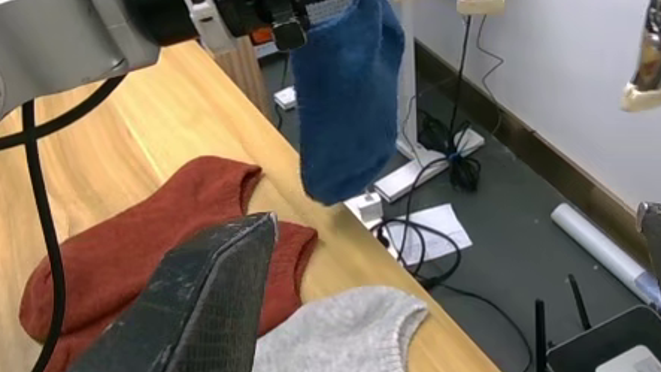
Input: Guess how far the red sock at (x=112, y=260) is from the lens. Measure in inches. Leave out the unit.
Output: 15.0
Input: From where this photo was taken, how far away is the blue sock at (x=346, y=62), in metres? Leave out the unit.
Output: 0.341
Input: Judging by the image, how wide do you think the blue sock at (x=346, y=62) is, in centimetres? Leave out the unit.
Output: 6.6
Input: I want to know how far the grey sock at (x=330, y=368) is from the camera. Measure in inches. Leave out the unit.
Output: 12.9
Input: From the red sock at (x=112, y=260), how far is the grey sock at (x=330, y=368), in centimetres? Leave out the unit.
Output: 16.9
